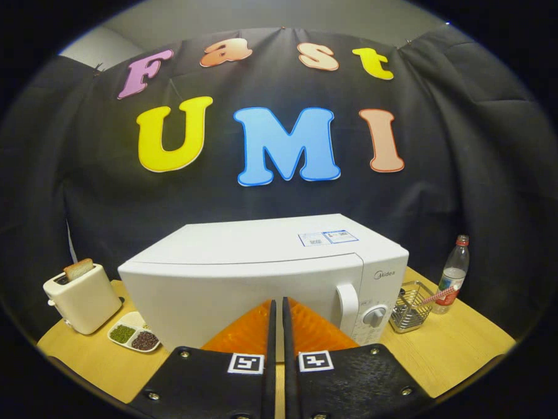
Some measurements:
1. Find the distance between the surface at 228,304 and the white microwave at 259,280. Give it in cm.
Approximately 5.3 cm
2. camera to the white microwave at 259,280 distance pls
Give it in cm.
Approximately 19.6 cm
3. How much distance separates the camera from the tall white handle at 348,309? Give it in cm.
Approximately 18.5 cm
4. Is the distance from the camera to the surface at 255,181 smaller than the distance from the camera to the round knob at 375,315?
No
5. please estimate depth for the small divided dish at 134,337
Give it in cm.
Approximately 27.5 cm
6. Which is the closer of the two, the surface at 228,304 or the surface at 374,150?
The surface at 228,304
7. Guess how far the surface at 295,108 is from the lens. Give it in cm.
Approximately 63.2 cm
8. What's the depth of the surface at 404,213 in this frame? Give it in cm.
Approximately 65.2 cm
